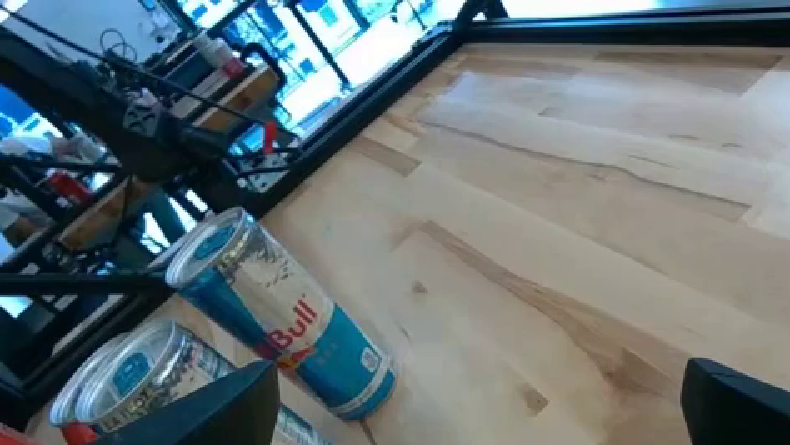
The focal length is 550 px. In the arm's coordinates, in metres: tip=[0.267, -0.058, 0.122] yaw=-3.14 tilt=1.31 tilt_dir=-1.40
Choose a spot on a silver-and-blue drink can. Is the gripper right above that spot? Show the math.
Silver-and-blue drink can: pixel (235, 274)
Where the gripper would land: below the image
Error right in the image ≈ -0.126 m
Error up in the image ≈ 0.134 m
Image right, in the arm's axes = (cos(yaw), sin(yaw)) = (cos(-3.14), sin(-3.14)) = (-1.000, -0.002)
Image up, in the arm's axes = (-sin(yaw), cos(yaw)) = (0.002, -1.000)
Move = error right × image right + error up × image up = -0.126 × (-1.000, -0.002) + 0.134 × (0.002, -1.000) = (0.126, -0.134) m
New position = tip + move = (0.267, -0.058) + (0.126, -0.134) = (0.393, -0.192) m
Distance to move = √(0.126² + (-0.134)²) = 0.184 m
Lined up (within 0.02 m)? 0.184 ≥ 0.02, so no
